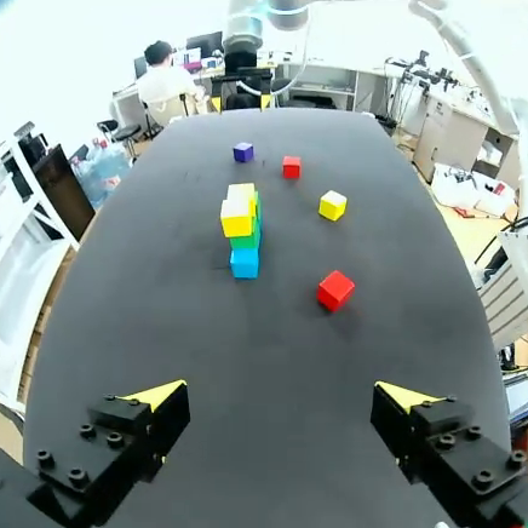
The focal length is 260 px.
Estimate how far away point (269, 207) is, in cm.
39.7
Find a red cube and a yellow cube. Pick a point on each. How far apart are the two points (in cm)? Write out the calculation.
Red cube: at (336, 287), depth: about 28.1 cm
Yellow cube: at (234, 214), depth: about 25.9 cm
Offset across the image: about 13.5 cm
Depth offset = 28.1 - 25.9 = 2.2 cm
Straight-line distance = sqrt(offset across the image^2 + depth offset^2) = sqrt(13.5^2 + 2.2^2) = 13.7 cm
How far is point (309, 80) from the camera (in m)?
2.07
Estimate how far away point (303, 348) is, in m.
0.27
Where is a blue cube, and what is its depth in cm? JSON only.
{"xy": [245, 259], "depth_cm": 30.3}
